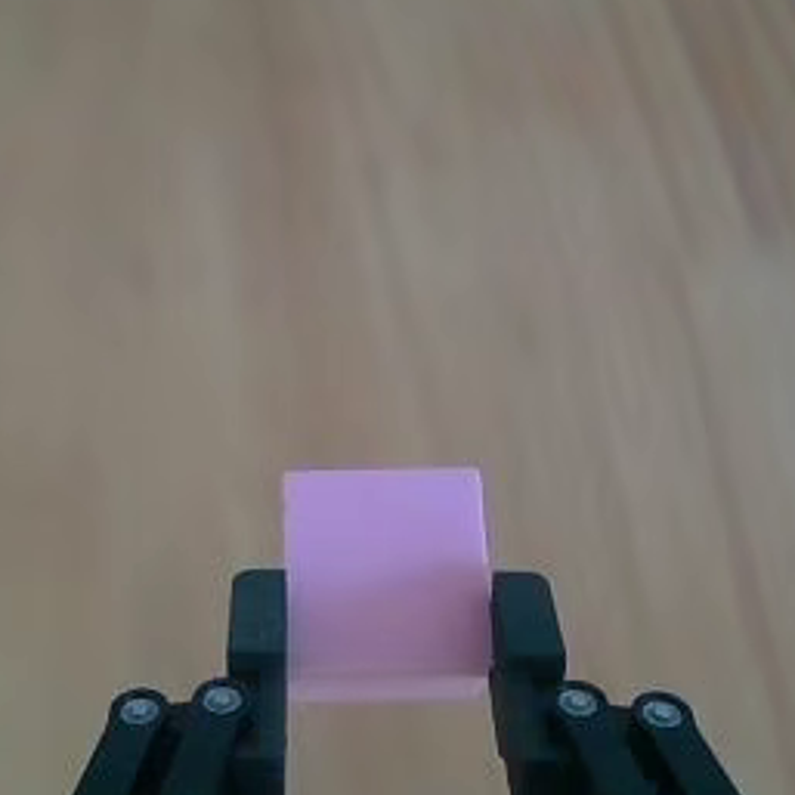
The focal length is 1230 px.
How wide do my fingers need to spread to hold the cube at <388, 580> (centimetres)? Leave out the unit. 2.8
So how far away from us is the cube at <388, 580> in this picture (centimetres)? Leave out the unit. 17.1
